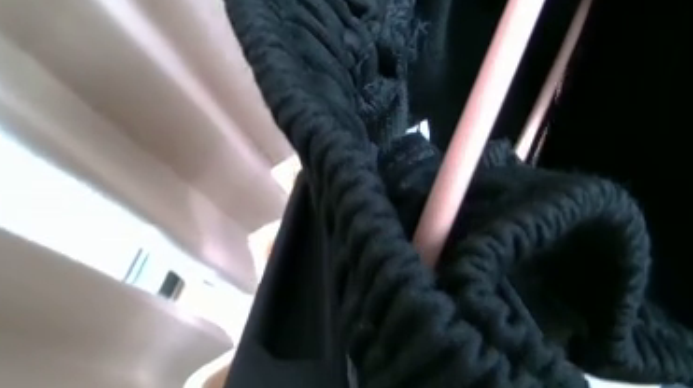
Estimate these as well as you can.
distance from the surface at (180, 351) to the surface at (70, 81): 58.2 cm
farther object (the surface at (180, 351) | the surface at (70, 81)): the surface at (180, 351)
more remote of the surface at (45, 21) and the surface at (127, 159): the surface at (127, 159)
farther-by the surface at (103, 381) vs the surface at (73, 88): 21.8 cm
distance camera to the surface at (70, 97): 69.6 cm
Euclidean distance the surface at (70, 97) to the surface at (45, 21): 10.2 cm
